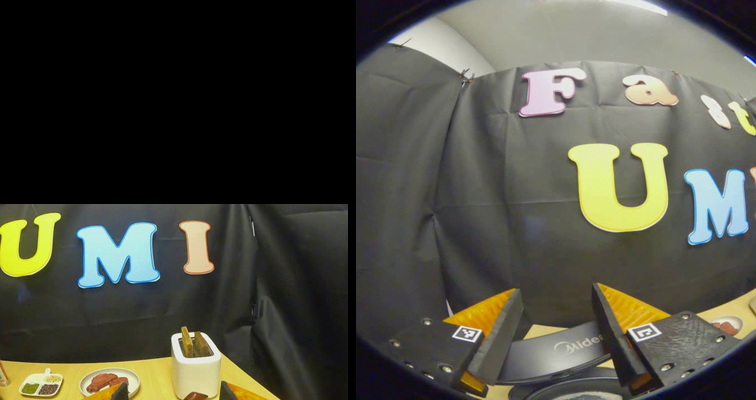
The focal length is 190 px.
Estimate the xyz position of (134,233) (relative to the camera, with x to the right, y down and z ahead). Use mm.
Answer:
(-182, -364, 806)

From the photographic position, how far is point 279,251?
79.4 cm

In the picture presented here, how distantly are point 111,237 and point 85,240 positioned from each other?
0.404 feet

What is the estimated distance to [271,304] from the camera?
0.86 metres

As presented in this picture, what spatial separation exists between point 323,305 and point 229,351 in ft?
1.88

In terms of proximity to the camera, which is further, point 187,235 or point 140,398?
point 187,235

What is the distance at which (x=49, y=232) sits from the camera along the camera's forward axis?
0.65 m

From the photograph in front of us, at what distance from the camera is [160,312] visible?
0.89 meters

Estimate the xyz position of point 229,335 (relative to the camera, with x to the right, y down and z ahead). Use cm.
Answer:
(30.9, 21.1, 99.4)

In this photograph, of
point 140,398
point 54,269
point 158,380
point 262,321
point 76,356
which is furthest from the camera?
point 262,321

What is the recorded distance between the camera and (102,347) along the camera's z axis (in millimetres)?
808

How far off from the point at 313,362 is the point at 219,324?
0.56 m

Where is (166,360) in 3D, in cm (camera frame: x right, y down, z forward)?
(-3.1, 26.6, 72.2)

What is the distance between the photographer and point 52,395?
430mm

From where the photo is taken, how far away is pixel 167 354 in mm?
923

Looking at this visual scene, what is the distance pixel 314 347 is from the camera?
618 mm

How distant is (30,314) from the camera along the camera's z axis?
0.67 meters

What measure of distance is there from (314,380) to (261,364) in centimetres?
31.0

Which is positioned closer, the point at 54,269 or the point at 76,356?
the point at 54,269

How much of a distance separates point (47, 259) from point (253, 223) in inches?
42.54

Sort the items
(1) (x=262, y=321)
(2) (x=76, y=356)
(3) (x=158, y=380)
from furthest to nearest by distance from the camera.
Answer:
1. (1) (x=262, y=321)
2. (2) (x=76, y=356)
3. (3) (x=158, y=380)

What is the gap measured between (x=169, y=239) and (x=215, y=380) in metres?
0.73

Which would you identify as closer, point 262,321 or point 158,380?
point 158,380
